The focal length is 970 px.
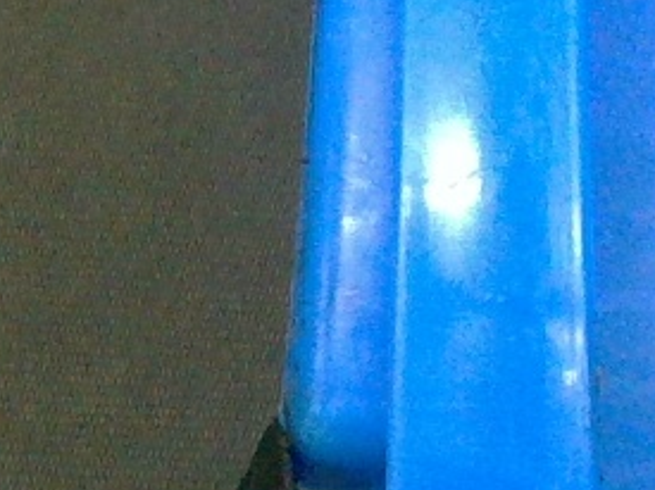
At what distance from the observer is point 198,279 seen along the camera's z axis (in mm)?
243

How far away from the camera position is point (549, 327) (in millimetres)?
71

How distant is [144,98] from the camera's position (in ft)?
0.844

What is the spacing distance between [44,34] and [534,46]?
21.3cm

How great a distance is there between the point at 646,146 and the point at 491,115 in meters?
0.192

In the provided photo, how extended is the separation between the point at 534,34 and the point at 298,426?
0.036 meters

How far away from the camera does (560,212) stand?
73 millimetres

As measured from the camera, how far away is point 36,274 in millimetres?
243

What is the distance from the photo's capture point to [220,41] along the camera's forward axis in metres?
0.264

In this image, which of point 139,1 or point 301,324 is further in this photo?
point 139,1

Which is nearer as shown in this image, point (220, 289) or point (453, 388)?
point (453, 388)

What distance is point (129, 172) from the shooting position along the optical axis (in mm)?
251

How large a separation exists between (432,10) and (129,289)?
176mm

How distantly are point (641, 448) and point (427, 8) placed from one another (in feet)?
0.566

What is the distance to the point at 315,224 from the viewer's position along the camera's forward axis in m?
0.077

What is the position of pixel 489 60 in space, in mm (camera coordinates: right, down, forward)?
(13, -15, 76)

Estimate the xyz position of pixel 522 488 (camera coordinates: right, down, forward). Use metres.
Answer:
(0.014, 0.017, 0.067)

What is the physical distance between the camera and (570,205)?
0.073 m

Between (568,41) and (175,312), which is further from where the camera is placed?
(175,312)

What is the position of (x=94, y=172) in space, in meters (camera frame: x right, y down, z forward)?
(-0.061, -0.019, 0.251)
